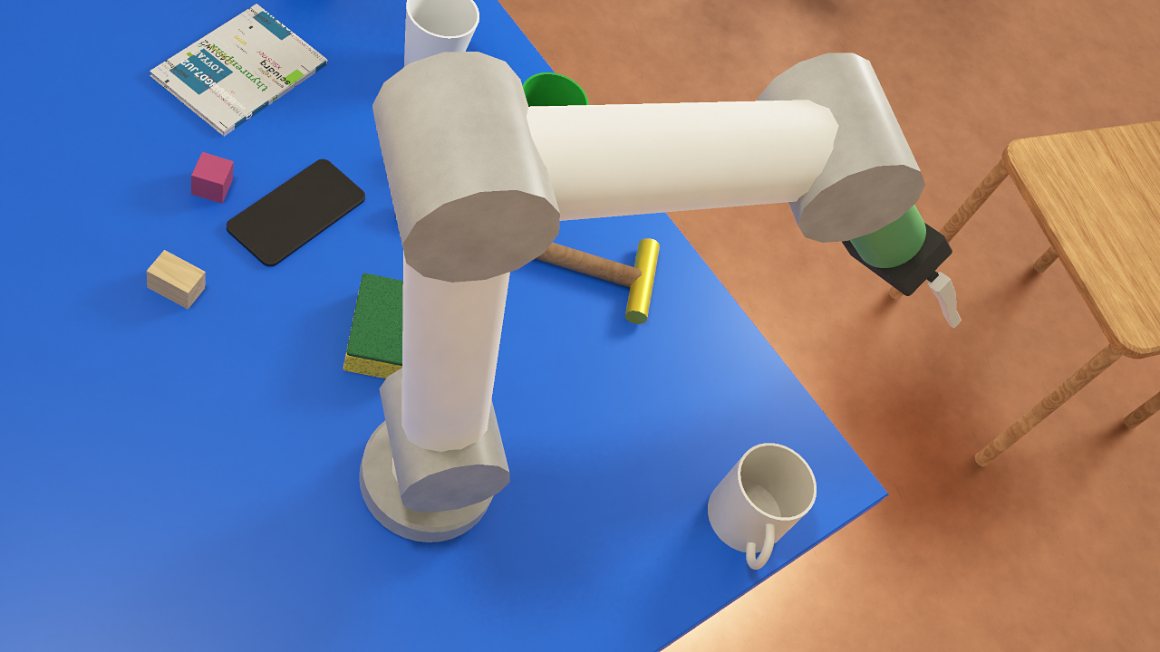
How far off is the block at (212, 177) from whoever took this picture? No need to be exact. 1.4 meters
depth of the sponge at (376, 328)
No need to be exact. 1.4 meters
Measured from the camera, is the point at (872, 166) farther than the book at (238, 69)? True or false? false
The point at (571, 640) or the point at (627, 75): which one is farther away from the camera? the point at (627, 75)
If I'm looking through this camera, how far away is the phone at (295, 212)? No need to be exact. 1.5 meters
Say the depth of the point at (582, 11). No need to be exact. 2.8 meters
Distance between the phone at (295, 212) and the book at (238, 69) please
No need to be exact. 0.2 meters
Which sits further from the lens, the point at (727, 393) or the point at (744, 92)? the point at (744, 92)
